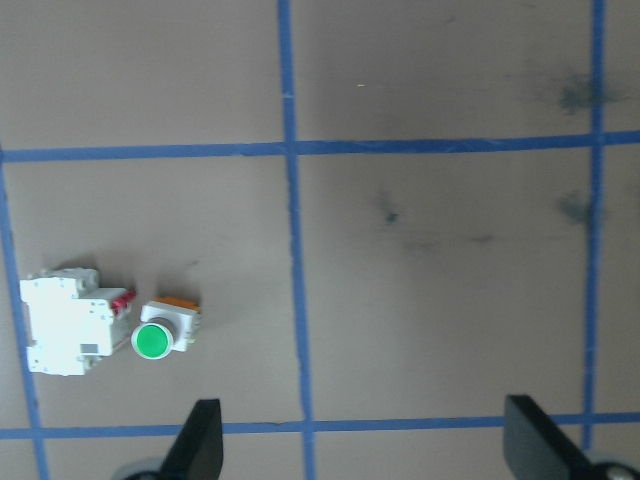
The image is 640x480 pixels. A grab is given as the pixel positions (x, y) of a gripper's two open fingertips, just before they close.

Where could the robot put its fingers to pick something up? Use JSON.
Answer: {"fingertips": [[166, 288], [166, 364]]}

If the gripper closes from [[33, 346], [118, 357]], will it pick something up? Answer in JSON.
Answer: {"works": true}

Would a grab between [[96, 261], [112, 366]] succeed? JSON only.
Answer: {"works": true}

